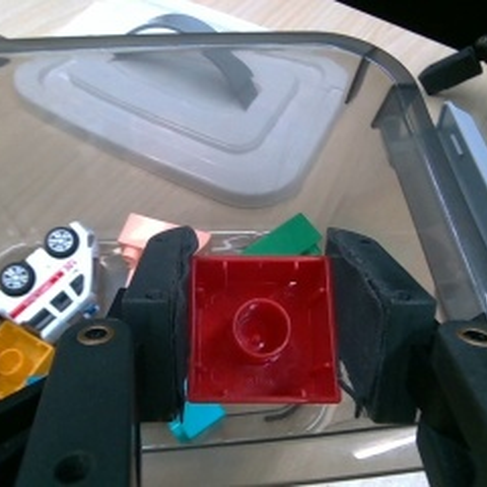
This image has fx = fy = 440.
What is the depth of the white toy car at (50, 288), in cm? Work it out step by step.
True size: about 5.1 cm
Edges: (11, 319), (96, 253)
Apparent size = sqrt((96 - 11)^2 + (319 - 253)^2) = 108 px
Distance = focal length * true size / apparent size = 440 * 5.1 / 108 = 20.8 cm
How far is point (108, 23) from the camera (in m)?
0.390
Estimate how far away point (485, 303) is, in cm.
12.6
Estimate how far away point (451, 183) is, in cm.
15.0
